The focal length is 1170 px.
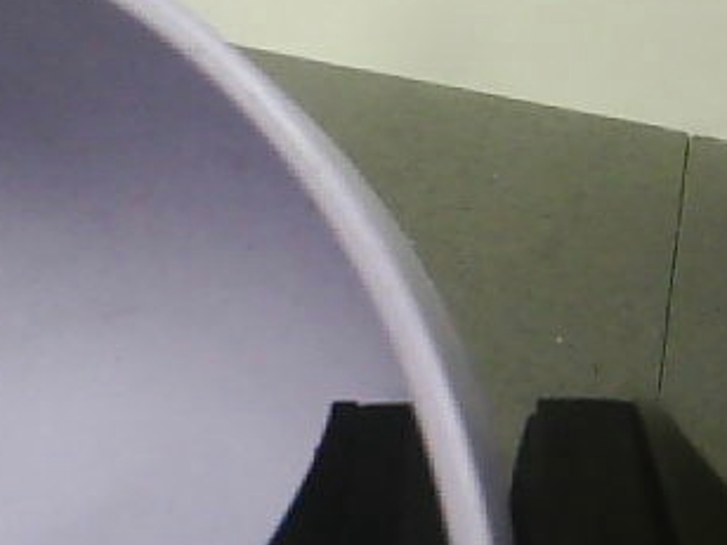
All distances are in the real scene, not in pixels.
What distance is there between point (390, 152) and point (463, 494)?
2.245 feet

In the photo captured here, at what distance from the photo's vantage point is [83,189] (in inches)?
5.90

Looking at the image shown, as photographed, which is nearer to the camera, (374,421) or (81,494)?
(374,421)

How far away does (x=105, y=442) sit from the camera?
16.3cm

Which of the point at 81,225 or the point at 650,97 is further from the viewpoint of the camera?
the point at 650,97

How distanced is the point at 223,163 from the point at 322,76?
744 mm

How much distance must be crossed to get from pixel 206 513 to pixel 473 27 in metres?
0.721

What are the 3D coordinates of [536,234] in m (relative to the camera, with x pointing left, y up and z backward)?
(-0.102, 0.022, -0.686)

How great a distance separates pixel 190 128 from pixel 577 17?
0.718 metres

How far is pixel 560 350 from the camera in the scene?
592 millimetres

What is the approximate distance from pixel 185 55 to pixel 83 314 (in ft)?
0.174

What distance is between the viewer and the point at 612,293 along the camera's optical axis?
25.12 inches

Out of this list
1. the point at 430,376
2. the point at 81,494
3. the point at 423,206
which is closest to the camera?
the point at 430,376

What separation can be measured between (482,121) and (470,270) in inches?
7.84

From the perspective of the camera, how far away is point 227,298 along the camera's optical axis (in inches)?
5.86

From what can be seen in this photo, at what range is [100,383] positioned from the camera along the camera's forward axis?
163mm

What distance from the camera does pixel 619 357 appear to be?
59.1cm

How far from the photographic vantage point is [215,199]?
141 millimetres

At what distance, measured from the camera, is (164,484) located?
0.160m

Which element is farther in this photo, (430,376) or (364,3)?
(364,3)

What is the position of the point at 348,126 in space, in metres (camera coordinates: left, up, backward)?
(0.011, 0.100, -0.795)

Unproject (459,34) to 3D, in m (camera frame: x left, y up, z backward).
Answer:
(-0.069, 0.175, -0.845)

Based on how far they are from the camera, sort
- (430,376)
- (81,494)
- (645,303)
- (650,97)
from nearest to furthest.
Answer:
1. (430,376)
2. (81,494)
3. (645,303)
4. (650,97)
